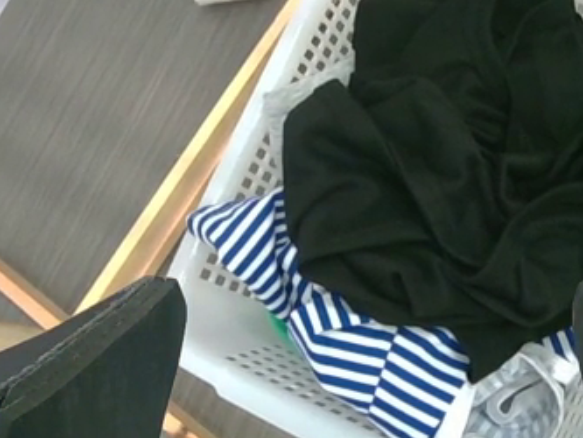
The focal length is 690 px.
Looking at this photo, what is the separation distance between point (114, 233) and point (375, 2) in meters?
0.294

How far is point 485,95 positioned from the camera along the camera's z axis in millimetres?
363

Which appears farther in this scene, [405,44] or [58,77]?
[58,77]

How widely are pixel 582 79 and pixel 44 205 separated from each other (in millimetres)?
456

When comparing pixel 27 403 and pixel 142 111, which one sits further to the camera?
pixel 142 111

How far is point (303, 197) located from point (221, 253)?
0.212ft

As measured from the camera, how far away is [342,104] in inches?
14.27

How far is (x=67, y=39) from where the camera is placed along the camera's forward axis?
2.183 ft

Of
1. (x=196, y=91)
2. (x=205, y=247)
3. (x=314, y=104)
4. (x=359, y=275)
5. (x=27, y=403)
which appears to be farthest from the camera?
(x=196, y=91)

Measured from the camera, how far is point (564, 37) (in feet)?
1.199

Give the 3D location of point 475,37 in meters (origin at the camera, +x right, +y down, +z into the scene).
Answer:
(0.100, -0.099, 0.363)

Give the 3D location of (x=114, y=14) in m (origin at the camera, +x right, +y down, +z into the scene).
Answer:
(-0.159, -0.186, 0.652)

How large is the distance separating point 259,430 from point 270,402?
0.123 meters

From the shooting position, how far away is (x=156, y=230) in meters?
0.526

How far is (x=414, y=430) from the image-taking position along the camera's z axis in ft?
1.137

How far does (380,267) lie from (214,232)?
107mm

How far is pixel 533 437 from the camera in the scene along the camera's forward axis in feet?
1.235

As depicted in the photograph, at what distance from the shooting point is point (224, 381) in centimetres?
38.9

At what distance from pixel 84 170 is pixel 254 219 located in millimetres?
270

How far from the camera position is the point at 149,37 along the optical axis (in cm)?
62.8

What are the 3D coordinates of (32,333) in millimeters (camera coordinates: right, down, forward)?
(-170, 76, 486)

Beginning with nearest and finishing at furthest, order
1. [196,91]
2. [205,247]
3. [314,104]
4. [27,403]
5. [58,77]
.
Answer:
[27,403] < [314,104] < [205,247] < [196,91] < [58,77]

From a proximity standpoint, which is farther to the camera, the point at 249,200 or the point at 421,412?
the point at 249,200
